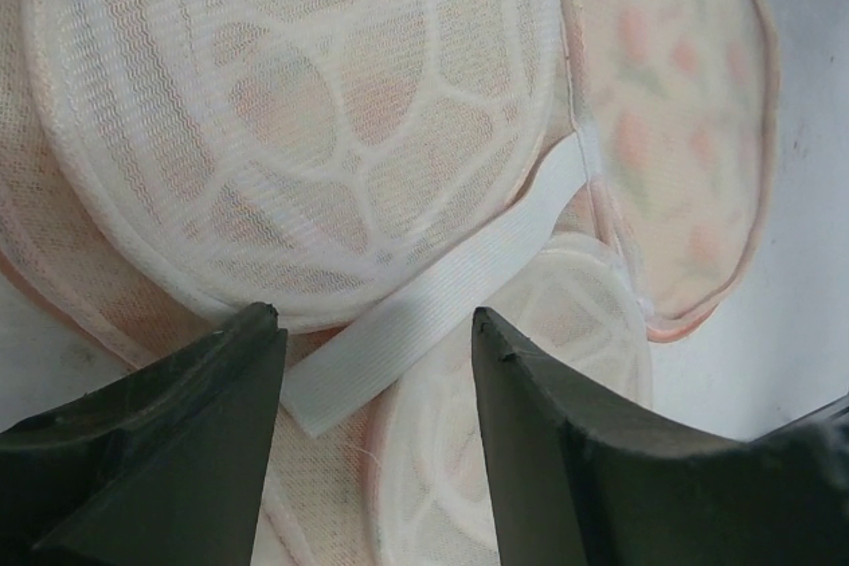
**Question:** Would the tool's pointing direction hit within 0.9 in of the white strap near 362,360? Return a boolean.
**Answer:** false

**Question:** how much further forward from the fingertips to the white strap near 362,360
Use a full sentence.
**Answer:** For the fingertips to be even with the white strap near 362,360, the arm must advance 0.4 in.

